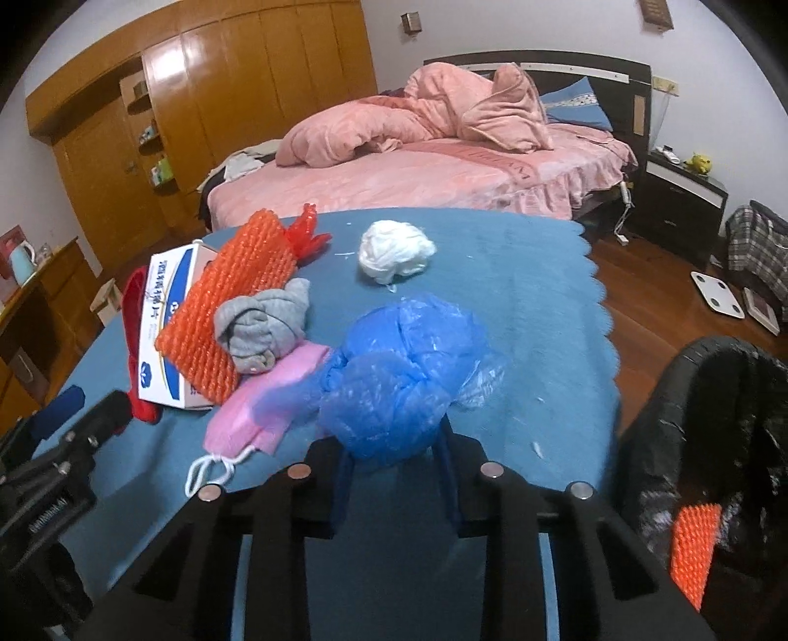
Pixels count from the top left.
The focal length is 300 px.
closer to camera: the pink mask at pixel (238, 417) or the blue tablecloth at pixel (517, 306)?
The pink mask is the nearer one.
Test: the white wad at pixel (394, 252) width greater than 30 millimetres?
Yes.
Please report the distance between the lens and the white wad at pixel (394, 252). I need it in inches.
Depth: 8.1 inches.
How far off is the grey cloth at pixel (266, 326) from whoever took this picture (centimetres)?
About 15.3 centimetres.
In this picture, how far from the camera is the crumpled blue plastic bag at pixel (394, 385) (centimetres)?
10.3 centimetres.
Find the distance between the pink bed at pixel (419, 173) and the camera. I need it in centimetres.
63.4 centimetres.
